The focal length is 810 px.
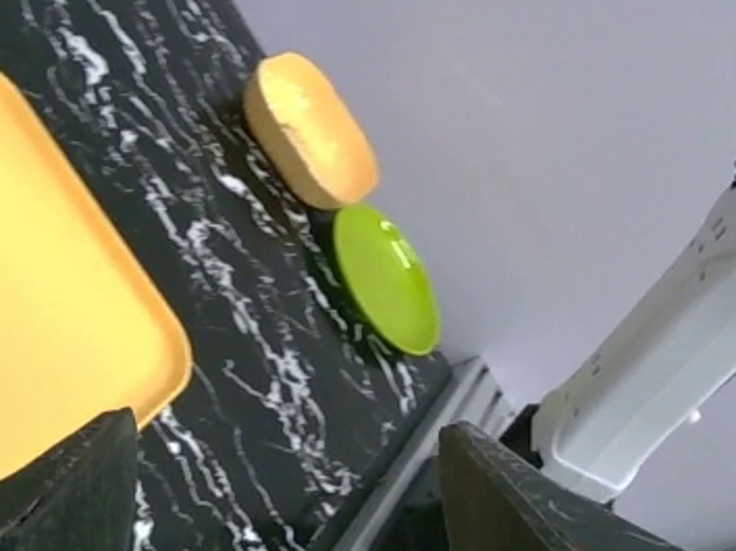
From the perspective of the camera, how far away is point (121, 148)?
52.5 centimetres

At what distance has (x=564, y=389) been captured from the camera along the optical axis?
51.0 cm

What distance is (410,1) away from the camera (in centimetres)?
79.4

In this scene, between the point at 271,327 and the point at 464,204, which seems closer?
the point at 271,327

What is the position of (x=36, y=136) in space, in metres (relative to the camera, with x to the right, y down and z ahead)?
(-0.187, -0.079, 0.449)

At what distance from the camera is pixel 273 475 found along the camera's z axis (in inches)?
19.60

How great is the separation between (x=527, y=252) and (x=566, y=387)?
1.086 feet

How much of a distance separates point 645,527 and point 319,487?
1.577ft

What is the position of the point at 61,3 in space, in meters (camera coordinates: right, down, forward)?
(-0.209, -0.185, 0.547)

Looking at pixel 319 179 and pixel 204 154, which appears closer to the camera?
pixel 204 154

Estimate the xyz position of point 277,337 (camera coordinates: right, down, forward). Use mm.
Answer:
(-65, 45, 573)

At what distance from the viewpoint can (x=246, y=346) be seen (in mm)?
537

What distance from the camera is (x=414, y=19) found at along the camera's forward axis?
0.798 metres

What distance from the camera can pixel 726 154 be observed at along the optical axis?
74.1 centimetres

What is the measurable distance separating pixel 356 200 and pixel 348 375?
6.64 inches

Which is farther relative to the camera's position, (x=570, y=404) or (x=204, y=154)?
(x=204, y=154)

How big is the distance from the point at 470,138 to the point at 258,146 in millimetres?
233

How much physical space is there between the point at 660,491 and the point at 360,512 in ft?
1.393

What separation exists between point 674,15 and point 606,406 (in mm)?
411

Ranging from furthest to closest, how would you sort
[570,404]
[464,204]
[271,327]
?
[464,204]
[271,327]
[570,404]

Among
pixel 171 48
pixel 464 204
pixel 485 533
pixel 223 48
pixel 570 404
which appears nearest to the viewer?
pixel 485 533

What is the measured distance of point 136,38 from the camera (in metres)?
0.603

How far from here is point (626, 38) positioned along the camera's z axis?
29.22 inches
